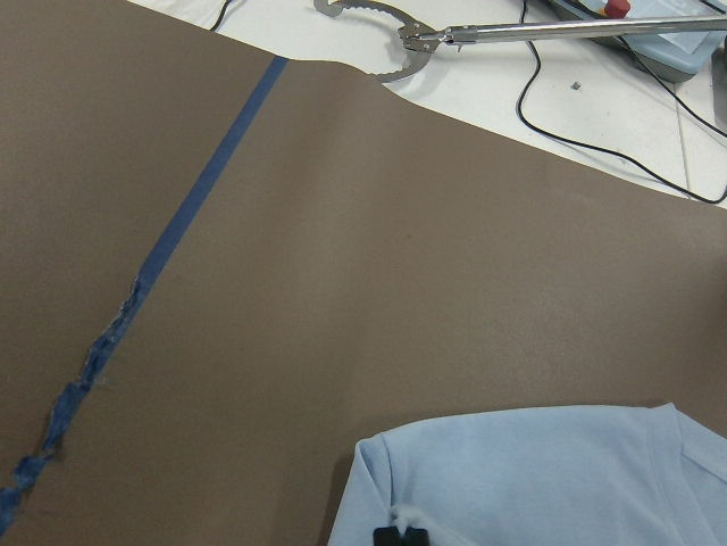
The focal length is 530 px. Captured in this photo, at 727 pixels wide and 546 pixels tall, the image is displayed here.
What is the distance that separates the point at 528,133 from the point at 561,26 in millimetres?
153

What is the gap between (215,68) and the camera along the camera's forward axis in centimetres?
35.1

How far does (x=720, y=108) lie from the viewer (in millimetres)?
663

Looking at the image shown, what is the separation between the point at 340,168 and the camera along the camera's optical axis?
327mm

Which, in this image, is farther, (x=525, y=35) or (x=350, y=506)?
(x=525, y=35)

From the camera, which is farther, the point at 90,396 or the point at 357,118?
the point at 357,118

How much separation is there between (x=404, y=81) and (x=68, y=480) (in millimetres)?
484

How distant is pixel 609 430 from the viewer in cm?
27.0

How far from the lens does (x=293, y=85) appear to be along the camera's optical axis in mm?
359

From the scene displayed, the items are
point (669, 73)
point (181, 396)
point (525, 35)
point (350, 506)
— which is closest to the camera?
point (350, 506)

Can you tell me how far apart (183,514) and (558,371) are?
7.69 inches

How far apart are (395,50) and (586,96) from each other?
0.231 m

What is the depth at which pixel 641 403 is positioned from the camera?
28.3 cm

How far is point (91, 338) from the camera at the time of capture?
240 mm

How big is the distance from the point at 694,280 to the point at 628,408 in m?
0.117

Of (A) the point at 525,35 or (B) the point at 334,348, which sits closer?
(B) the point at 334,348

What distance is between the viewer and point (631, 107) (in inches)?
24.50

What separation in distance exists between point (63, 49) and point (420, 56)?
373 mm

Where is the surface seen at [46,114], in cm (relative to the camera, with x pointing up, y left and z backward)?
(9.3, 18.2, -30.2)

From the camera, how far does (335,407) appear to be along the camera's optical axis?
24.7cm

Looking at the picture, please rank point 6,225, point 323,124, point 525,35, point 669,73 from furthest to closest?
point 669,73 → point 525,35 → point 323,124 → point 6,225

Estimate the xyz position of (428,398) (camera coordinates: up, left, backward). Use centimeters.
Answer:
(-6.0, -3.2, -25.9)

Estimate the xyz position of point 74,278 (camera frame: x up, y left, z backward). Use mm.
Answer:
(-1, 139, -253)
